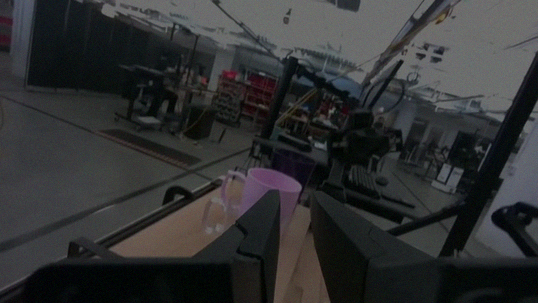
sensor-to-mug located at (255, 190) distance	387 mm
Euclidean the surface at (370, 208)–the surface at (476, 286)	1189 mm
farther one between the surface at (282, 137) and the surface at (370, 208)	the surface at (282, 137)
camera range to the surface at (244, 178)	425 mm
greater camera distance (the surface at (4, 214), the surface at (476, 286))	the surface at (4, 214)
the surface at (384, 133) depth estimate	583 mm
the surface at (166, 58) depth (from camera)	5040 mm
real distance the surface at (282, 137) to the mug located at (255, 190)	1022 mm
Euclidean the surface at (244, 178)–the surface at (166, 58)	5314 mm
